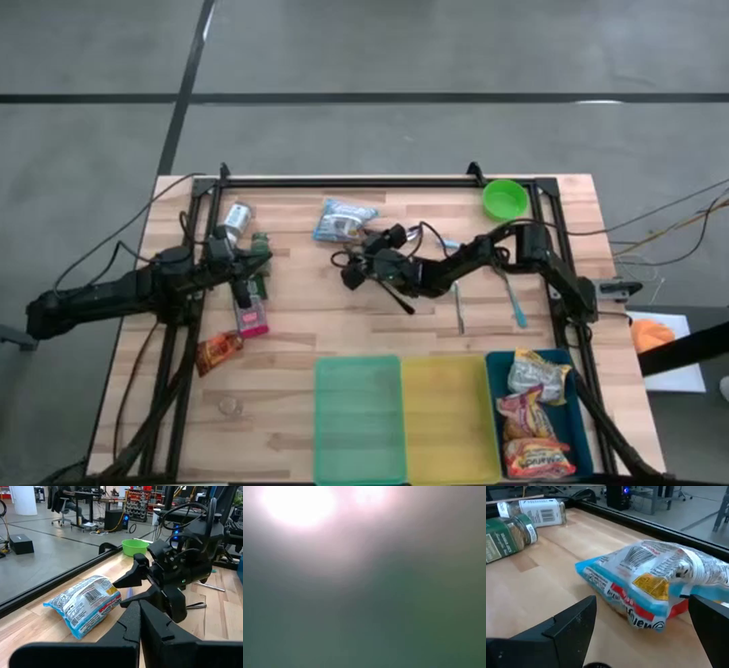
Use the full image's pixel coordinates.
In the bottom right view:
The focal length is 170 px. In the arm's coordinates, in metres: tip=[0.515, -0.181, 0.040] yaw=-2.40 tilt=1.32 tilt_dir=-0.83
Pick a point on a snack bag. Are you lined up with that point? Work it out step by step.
Snack bag: at (672, 584)
Spot straight below the gripper: (646, 605)
Gap right in the image ≈ 0.019 m
Gap up in the image ≈ 0.011 m
Image right, in the arm's axes = (cos(yaw), sin(yaw)) = (cos(-2.40), sin(-2.40)) = (-0.737, -0.675)
Image up, in the arm's axes = (-sin(yaw), cos(yaw)) = (0.675, -0.737)
Move = gap right × image right + gap up × image up = 0.019 × (-0.737, -0.675) + 0.011 × (0.675, -0.737) = (-0.007, -0.021) m
Goal = tip + move = (0.515, -0.181) + (-0.007, -0.021) = (0.508, -0.202) m
Length of the move = √((-0.007)² + (-0.021)²) = 0.022 m
Lined up (within 0.02 m)? 0.022 ≥ 0.02, so no
